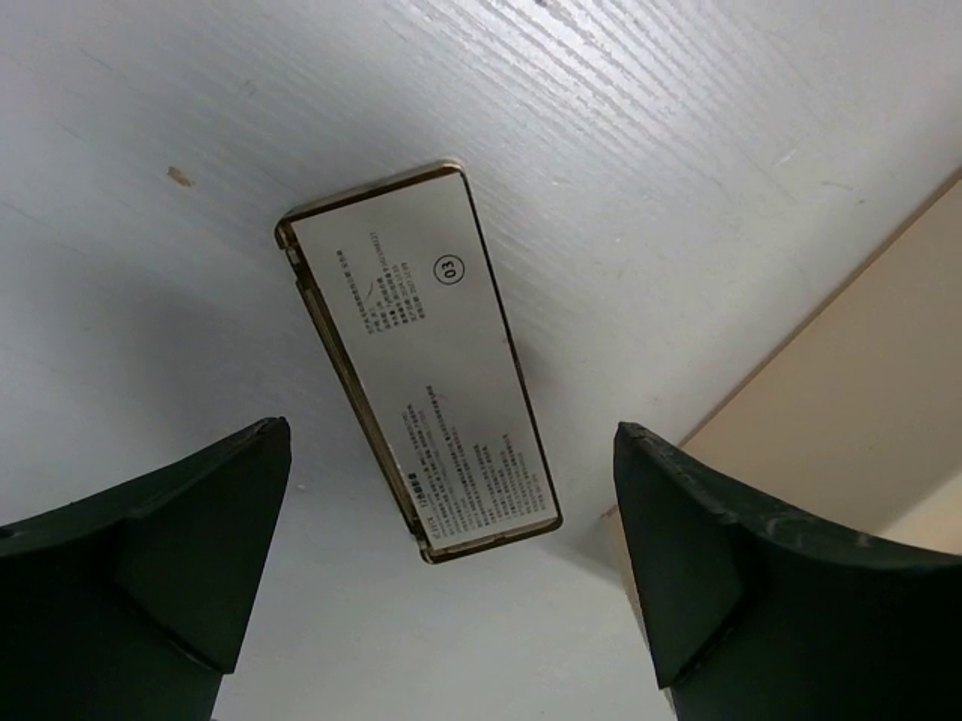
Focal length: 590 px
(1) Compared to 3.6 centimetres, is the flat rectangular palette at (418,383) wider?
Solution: Yep
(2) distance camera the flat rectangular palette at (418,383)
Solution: 0.174 metres
